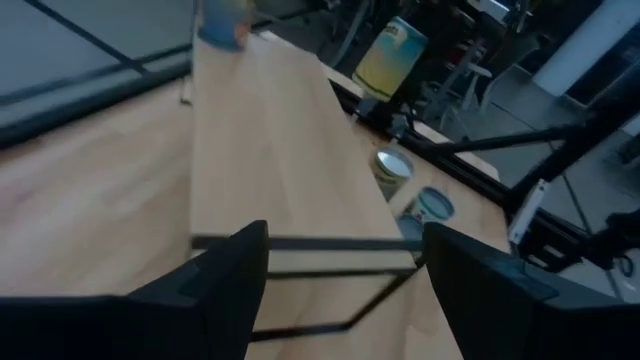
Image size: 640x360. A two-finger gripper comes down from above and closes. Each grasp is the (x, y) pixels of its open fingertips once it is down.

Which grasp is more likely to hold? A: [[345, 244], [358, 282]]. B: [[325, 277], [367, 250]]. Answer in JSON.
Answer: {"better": "A", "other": "finger_hits_object"}

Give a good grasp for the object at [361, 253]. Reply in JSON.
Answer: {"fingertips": [[338, 235], [358, 294]]}

